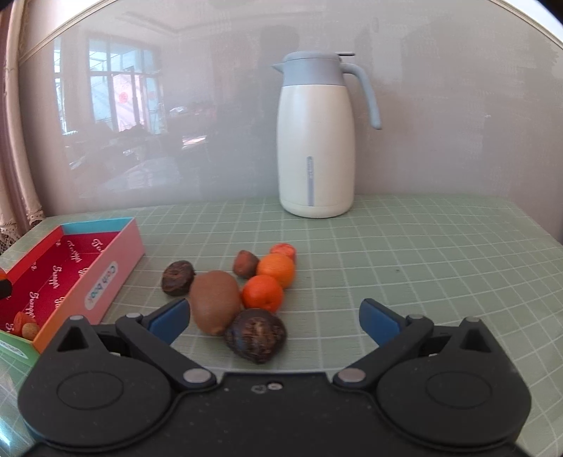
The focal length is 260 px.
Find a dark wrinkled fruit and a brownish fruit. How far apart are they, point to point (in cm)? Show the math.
Dark wrinkled fruit: pixel (255, 334), depth ≈ 18.7 cm
Brownish fruit: pixel (245, 263), depth ≈ 28.1 cm
Gap in the image plane ≈ 4.9 cm
Depth gap = 28.1 - 18.7 = 9.4 cm
Total distance = sqrt(gap in the image plane^2 + depth gap^2) = sqrt(4.9^2 + 9.4^2) = 10.6 cm
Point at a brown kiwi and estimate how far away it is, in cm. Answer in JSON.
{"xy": [215, 301], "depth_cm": 20.9}
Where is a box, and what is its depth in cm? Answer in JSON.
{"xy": [70, 277], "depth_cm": 29.7}
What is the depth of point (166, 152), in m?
0.51
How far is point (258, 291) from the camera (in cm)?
22.6
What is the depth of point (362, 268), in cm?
29.8
